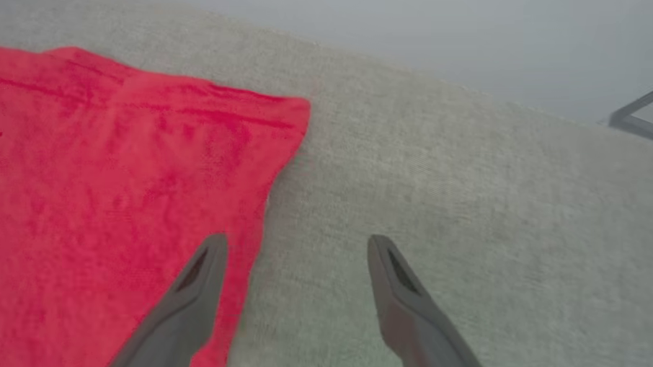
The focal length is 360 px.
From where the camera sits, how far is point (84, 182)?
16.6 centimetres

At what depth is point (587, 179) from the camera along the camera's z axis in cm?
20.4

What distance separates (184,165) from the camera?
17.7 cm

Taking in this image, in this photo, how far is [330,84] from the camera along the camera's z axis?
200 mm

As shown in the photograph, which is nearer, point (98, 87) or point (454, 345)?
point (454, 345)

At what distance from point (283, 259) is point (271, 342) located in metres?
0.04

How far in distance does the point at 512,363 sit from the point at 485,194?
3.19 inches

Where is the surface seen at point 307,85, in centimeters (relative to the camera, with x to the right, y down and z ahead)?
(-1.1, -5.5, 20.1)

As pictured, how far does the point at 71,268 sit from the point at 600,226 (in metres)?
0.27

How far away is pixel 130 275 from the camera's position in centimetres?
15.4

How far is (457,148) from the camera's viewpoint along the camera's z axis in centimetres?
20.4

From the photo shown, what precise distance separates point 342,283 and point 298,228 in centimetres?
3.3

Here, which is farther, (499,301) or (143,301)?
(499,301)

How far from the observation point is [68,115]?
178mm

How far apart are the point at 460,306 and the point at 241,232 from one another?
10.8 centimetres

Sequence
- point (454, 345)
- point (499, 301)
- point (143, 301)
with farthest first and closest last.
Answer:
point (499, 301) → point (143, 301) → point (454, 345)

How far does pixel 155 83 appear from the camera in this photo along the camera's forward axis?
0.19 m

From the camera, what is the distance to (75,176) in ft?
0.55

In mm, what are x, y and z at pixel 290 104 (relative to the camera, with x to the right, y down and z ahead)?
(-21, -45, 199)

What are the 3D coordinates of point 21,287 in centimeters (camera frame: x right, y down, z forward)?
(-13.6, 4.7, 14.4)

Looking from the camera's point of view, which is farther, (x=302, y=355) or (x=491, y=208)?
(x=491, y=208)

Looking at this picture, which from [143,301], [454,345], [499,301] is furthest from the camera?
[499,301]

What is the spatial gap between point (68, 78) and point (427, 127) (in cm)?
20.3
